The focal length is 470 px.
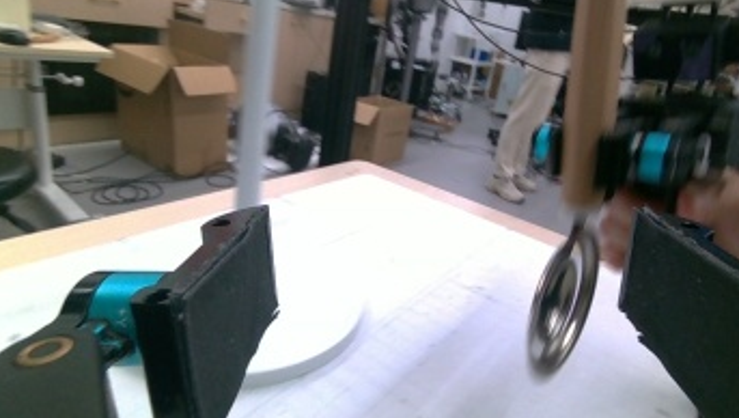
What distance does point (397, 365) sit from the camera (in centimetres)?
36.1

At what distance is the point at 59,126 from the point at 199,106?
73.1cm

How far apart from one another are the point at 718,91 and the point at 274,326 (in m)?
0.327

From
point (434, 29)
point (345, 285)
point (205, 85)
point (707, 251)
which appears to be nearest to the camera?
point (707, 251)

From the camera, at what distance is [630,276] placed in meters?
0.098

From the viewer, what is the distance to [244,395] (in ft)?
1.033

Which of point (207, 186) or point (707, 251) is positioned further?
point (207, 186)

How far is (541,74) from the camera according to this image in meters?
2.396

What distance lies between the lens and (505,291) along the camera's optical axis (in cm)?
48.6

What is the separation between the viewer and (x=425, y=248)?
55.1 centimetres

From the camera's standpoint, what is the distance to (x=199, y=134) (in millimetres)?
2279

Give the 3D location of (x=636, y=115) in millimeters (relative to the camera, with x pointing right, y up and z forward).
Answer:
(144, 51, 242)

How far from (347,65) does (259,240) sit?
1469 millimetres

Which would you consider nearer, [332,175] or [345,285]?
[345,285]

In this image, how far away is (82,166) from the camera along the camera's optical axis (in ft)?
7.328

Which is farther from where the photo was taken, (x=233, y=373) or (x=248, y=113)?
(x=248, y=113)

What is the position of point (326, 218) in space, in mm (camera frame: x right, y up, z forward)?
(-53, -12, 592)

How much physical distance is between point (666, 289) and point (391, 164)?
9.478ft

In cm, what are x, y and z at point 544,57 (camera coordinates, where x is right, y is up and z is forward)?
(94.7, 82.4, 247.0)

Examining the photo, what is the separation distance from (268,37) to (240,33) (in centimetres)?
269.5

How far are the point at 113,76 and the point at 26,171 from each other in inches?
52.07

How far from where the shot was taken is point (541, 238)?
0.638 m

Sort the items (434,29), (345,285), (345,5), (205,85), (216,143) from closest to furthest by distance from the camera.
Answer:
(345,285), (345,5), (205,85), (216,143), (434,29)
